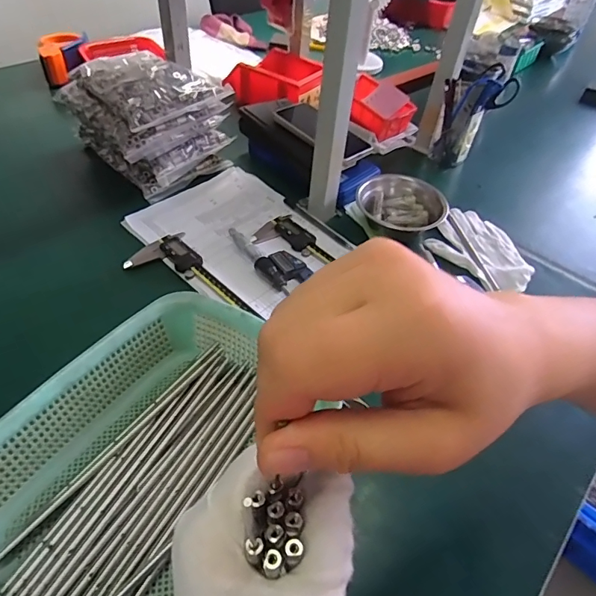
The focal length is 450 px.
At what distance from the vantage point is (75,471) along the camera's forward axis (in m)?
0.414

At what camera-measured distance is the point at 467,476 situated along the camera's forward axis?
1.449 feet

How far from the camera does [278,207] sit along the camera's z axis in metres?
0.674

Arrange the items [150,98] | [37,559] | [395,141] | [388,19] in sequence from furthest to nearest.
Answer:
1. [388,19]
2. [395,141]
3. [150,98]
4. [37,559]

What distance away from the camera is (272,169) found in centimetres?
72.9

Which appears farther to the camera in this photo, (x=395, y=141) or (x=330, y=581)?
(x=395, y=141)

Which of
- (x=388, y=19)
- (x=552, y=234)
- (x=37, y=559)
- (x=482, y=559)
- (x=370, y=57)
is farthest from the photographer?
(x=388, y=19)

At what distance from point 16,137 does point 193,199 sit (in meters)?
0.878

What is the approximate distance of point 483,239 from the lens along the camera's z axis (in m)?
0.650

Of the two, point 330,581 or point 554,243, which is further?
point 554,243

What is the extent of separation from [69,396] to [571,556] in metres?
1.097

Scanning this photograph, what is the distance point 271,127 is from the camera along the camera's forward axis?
690 mm

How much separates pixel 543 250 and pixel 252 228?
41.9cm

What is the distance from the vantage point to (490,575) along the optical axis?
38.7 cm

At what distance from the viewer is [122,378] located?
1.472 ft

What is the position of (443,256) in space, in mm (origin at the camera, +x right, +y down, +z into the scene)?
(198, -56, 619)

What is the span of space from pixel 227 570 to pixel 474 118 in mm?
754

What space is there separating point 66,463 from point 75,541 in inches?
3.21

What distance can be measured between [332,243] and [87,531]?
16.74 inches

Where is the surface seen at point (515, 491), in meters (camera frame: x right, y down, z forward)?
(0.207, 0.183, 0.431)

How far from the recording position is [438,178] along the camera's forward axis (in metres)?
0.805

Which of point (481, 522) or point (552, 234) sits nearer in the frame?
point (481, 522)

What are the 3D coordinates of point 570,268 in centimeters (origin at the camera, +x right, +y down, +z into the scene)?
(37.7, -4.1, 62.8)
